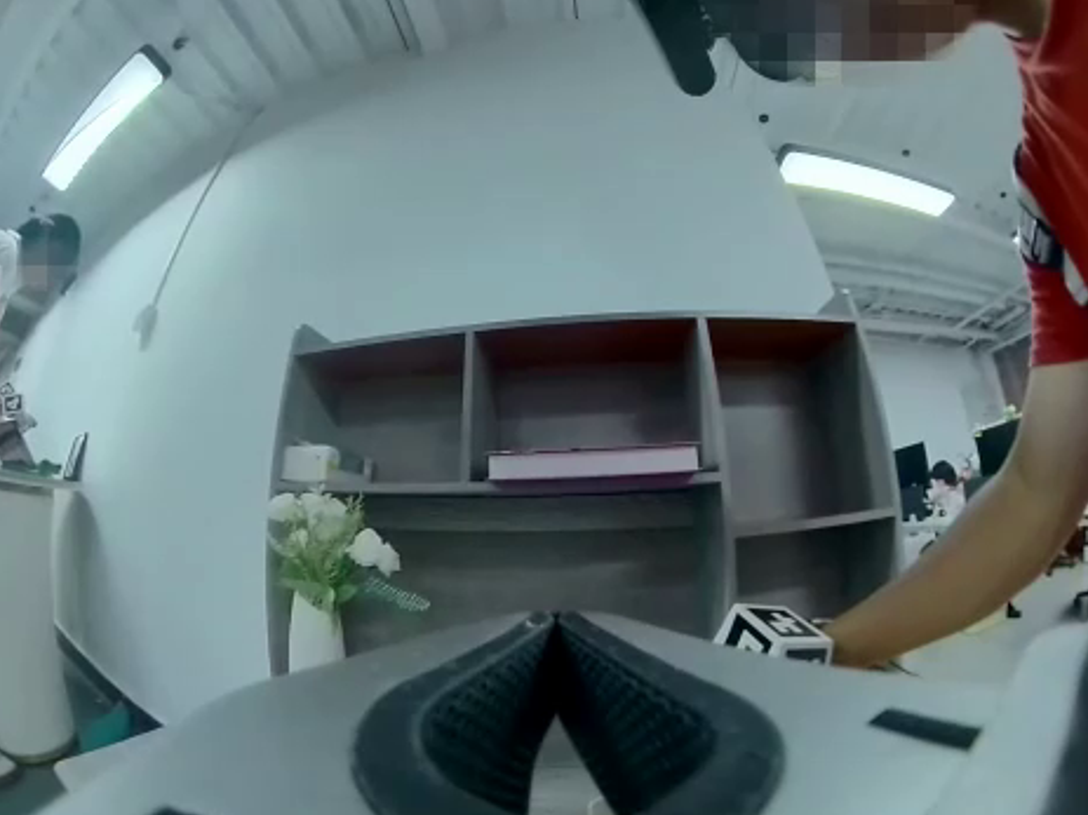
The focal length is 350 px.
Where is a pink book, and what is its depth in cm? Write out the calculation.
Position in the image: (590, 463)
Opposite edges: (487, 468), (698, 458)
Apparent size = √((698 − 487)² + (468 − 458)²) = 211 px
True size ≈ 23.9 cm
Distance = focal length × true size / apparent size = 350 × 23.9 / 211 = 39.6 cm
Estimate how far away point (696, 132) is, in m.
0.696
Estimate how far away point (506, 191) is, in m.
0.705
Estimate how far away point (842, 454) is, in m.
0.453
